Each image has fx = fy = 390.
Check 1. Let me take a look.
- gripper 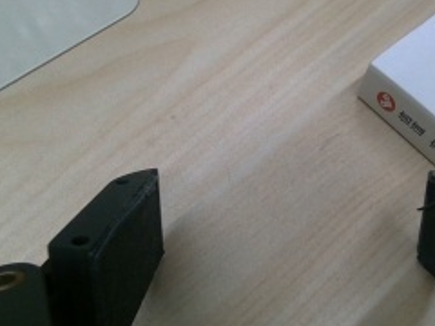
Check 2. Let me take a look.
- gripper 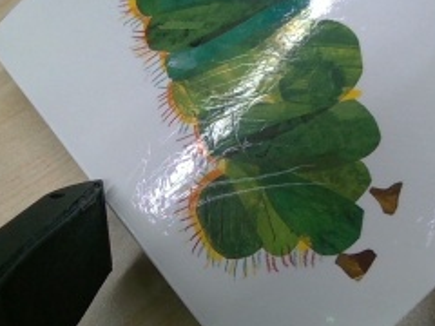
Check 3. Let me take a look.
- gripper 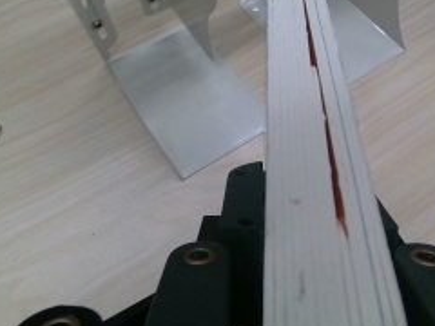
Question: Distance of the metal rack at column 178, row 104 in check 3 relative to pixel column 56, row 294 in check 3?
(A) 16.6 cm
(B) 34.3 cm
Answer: (A)

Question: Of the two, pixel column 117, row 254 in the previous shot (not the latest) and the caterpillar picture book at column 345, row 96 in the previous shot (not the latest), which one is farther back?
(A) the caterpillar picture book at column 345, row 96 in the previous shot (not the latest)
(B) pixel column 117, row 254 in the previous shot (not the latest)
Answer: (B)

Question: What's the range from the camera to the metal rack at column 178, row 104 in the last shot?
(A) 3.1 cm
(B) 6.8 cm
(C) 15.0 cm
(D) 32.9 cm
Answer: (D)

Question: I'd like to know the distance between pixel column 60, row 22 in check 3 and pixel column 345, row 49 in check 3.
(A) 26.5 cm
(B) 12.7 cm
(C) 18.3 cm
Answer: (A)

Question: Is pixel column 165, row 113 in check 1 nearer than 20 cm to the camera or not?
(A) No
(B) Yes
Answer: (B)

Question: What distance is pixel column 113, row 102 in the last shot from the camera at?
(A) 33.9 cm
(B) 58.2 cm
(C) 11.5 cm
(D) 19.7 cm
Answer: (A)

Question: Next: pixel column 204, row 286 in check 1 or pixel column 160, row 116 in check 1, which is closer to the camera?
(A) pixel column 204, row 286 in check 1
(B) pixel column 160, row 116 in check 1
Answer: (A)

